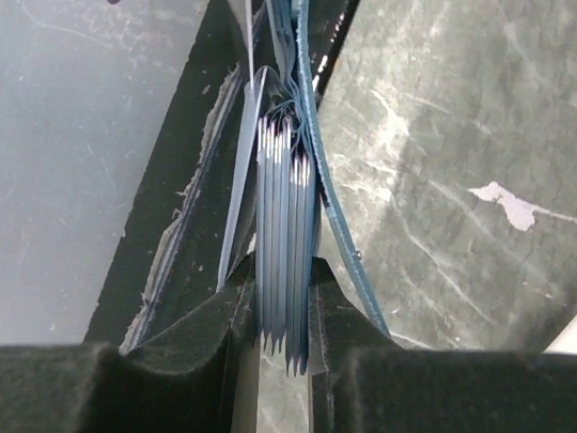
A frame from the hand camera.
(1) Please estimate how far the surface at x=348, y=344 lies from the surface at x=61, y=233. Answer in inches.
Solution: ~14.7 in
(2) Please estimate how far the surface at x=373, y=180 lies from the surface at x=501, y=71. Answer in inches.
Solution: ~3.3 in
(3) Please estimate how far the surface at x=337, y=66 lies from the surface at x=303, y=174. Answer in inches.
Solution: ~7.6 in
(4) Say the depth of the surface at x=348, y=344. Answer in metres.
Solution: 0.079 m.
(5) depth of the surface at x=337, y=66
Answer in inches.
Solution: Estimated at 11.1 in.
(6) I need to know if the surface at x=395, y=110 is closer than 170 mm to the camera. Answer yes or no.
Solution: No.
